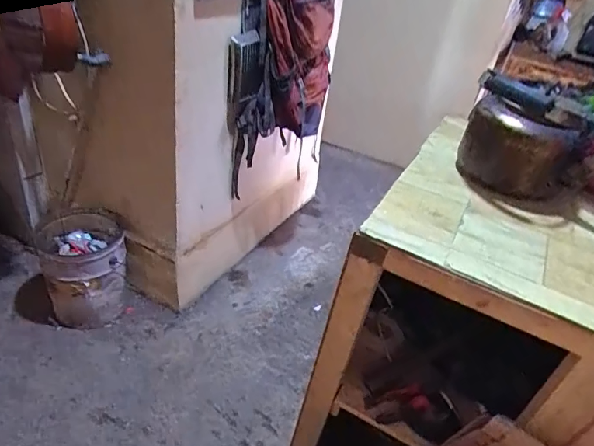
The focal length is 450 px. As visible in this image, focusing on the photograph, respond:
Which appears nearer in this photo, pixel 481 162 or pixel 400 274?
pixel 400 274

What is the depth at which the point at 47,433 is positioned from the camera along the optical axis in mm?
1238

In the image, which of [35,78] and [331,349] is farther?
[35,78]

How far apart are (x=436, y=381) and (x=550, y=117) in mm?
478

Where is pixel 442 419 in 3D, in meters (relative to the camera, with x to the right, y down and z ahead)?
(0.236, 0.318, 0.744)

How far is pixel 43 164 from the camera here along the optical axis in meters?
1.64

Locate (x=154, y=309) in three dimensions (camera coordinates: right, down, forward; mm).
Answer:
(-523, 317, 1629)

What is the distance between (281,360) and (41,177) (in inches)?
42.88

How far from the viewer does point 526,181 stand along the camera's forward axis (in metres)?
0.69

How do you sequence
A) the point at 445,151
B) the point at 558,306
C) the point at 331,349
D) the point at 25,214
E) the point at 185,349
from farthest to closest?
the point at 25,214
the point at 185,349
the point at 445,151
the point at 331,349
the point at 558,306

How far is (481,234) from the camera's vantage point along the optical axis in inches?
24.53

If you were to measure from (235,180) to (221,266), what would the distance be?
390 mm

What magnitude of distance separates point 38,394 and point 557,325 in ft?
4.55

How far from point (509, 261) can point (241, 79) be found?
3.800 feet

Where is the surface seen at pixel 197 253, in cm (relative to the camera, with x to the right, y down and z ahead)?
(-36.1, 11.1, 162.1)

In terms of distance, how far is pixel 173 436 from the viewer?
1303 mm

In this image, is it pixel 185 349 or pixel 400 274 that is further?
pixel 185 349

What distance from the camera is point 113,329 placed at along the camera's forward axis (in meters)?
1.52

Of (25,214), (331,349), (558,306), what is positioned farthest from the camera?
(25,214)

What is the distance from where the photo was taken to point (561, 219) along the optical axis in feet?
2.26

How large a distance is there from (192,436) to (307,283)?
76.5 centimetres

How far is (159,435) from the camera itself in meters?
1.29

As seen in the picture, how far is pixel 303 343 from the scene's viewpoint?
1606 millimetres
